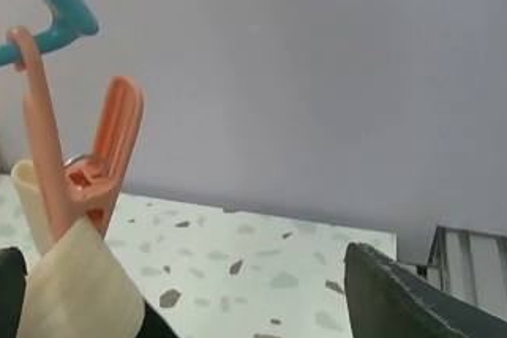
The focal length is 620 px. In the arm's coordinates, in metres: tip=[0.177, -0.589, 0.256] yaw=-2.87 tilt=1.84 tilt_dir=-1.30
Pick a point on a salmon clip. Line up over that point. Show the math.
Salmon clip: at (92, 160)
Spot straight below the gripper: below the picture
Gap right in the picture: about -0.025 m
Gap up in the picture: about 0.026 m
Picture right, in the arm's axes = (cos(yaw), sin(yaw)) = (cos(-2.87), sin(-2.87)) = (-0.963, -0.268)
Picture up, in the arm's axes = (-sin(yaw), cos(yaw)) = (0.268, -0.963)
Move = gap right * picture right + gap up * picture up = -0.025 * (-0.963, -0.268) + 0.026 * (0.268, -0.963) = (0.031, -0.018) m
Goal = tip + move = (0.177, -0.589) + (0.031, -0.018) = (0.208, -0.607) m
Length of the move = sqrt(0.031^2 + (-0.018)^2) = 0.036 m
Lined up before moving (within 0.02 m)? 0.036 >= 0.02, so no
